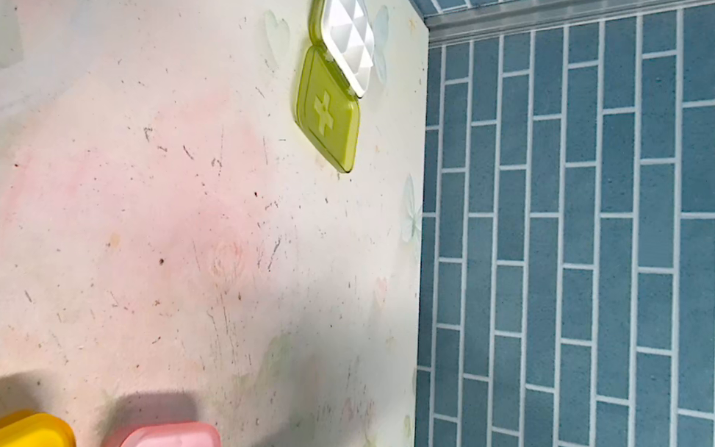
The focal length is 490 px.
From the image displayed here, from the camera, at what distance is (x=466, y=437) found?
0.738m

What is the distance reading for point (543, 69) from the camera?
2.369 ft

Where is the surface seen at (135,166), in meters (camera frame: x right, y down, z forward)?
(-0.113, -0.026, 0.236)

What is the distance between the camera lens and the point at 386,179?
57.1 centimetres

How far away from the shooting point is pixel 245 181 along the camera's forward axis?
12.64 inches

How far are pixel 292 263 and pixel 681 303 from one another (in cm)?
51.8

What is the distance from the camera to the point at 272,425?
0.360 m

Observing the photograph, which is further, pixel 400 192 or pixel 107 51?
pixel 400 192

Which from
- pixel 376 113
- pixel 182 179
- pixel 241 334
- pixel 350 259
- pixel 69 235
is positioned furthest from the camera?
pixel 376 113

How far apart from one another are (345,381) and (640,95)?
512 millimetres

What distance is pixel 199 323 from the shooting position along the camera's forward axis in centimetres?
28.3

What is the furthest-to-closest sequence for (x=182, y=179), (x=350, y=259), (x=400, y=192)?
(x=400, y=192) > (x=350, y=259) > (x=182, y=179)

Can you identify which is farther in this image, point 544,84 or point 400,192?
point 544,84

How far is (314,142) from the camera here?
40.4cm

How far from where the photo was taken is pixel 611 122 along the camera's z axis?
0.688m

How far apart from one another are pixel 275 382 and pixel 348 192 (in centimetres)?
18.3

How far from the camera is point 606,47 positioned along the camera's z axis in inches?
27.36

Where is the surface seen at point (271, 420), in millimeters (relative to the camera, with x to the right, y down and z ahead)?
(-66, 136, 359)

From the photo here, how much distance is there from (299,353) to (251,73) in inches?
8.08

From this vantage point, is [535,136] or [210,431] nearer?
[210,431]

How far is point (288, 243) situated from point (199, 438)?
15.0cm

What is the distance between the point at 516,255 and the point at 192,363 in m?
0.546

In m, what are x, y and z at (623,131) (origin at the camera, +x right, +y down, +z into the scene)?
(0.336, -0.110, 0.683)
